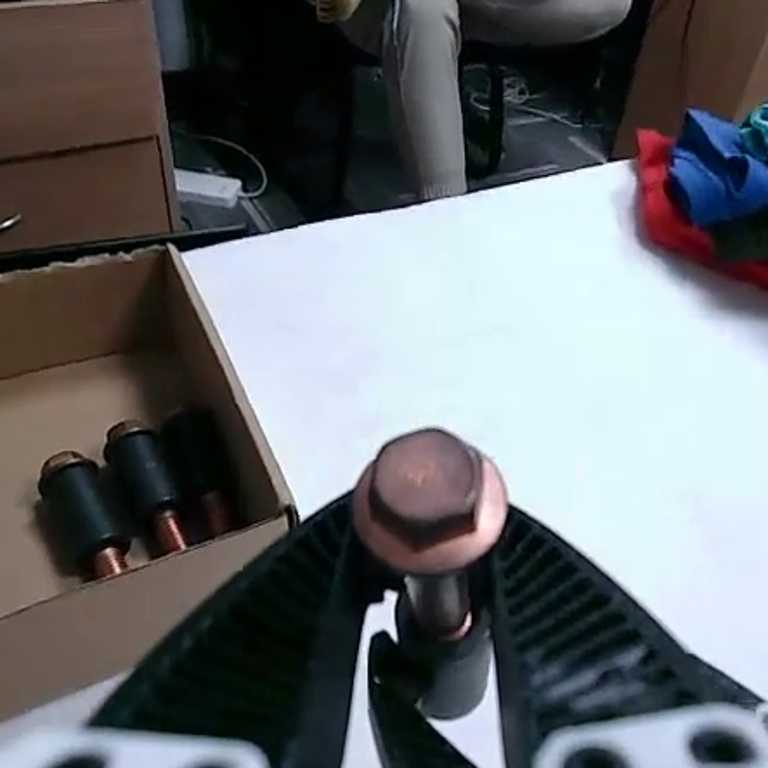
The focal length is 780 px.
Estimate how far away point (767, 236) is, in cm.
42.5
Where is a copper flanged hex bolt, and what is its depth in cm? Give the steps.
Pixel: (432, 496)
Edges: (354, 502), (488, 549)
Size in pixels = sqrt((488 - 354)^2 + (549 - 502)^2) = 142 px
Real size ≈ 2.1 cm
Depth = focal length * real size / size in pixels = 780 * 2.1 / 142 = 11.5 cm
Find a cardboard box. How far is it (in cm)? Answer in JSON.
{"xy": [35, 359], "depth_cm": 34.8}
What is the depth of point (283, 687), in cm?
8.6
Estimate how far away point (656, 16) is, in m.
1.915
